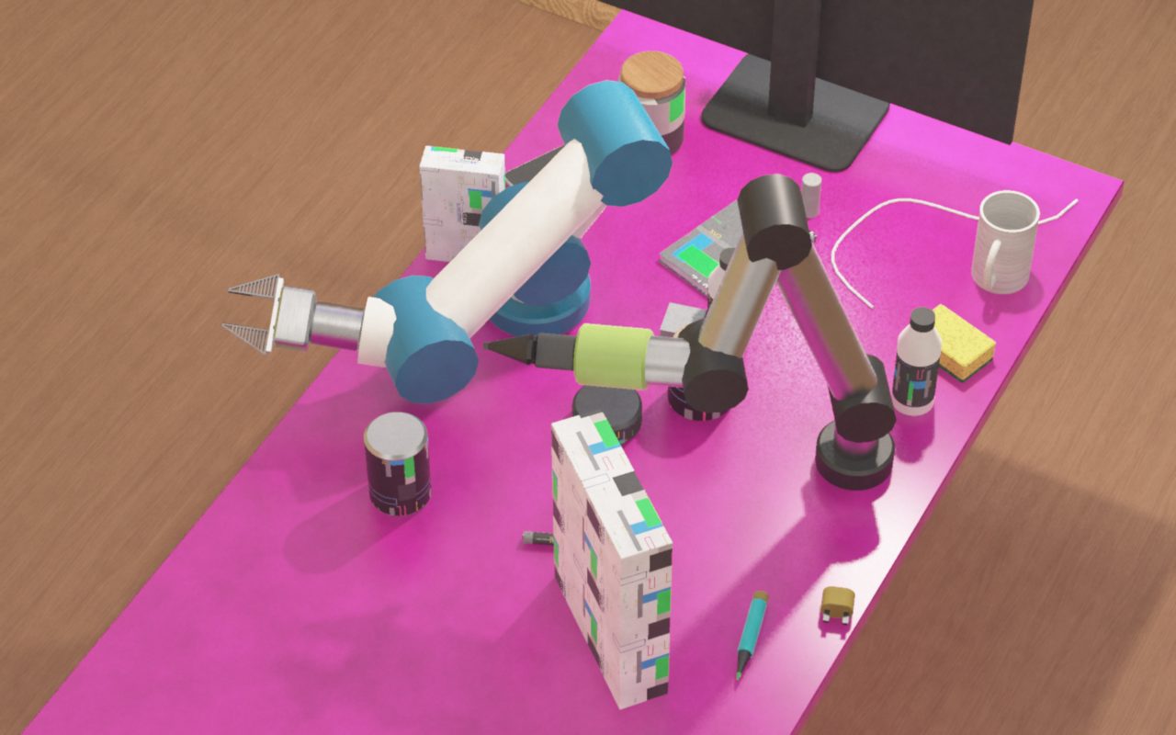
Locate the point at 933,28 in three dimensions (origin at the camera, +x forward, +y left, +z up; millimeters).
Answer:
(3460, -439, 430)

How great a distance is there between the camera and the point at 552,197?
10.682 ft

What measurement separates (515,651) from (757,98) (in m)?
0.97

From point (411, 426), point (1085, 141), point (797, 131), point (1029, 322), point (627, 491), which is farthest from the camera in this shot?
point (1085, 141)

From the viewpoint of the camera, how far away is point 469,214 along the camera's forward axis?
3434 millimetres

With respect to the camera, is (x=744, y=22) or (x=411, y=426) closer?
(x=411, y=426)

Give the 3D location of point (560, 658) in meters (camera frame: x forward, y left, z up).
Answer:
(3.080, 0.031, -0.328)

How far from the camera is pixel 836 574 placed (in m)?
3.16

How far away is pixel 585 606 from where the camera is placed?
304.9cm

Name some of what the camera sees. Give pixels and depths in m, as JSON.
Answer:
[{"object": "bottle", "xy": [917, 364], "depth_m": 3.256}, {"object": "plug", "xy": [837, 604], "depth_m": 3.098}]

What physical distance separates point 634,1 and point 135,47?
4.741 feet

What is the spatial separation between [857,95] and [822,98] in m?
0.05

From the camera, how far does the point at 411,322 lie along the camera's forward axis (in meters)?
3.21

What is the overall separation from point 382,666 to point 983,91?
1093 mm

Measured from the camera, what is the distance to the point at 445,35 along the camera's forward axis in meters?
4.87

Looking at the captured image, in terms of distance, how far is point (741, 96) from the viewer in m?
3.70

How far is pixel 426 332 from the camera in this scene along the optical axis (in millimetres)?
3202

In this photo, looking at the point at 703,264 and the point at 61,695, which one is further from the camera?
the point at 703,264
